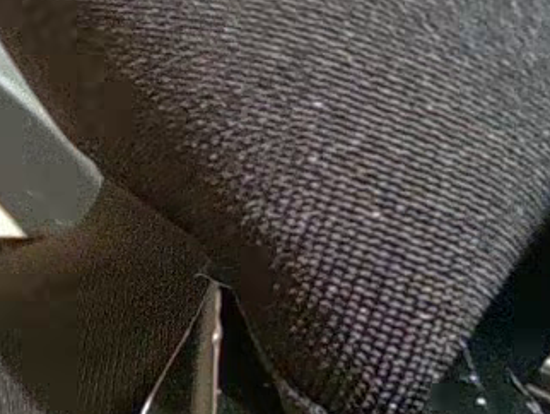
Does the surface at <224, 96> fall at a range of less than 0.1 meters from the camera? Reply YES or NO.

YES

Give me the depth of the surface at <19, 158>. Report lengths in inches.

10.3

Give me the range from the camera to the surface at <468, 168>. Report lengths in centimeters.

7.5

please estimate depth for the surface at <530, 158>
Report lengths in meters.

0.078

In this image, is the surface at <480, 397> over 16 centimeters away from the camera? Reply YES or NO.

NO

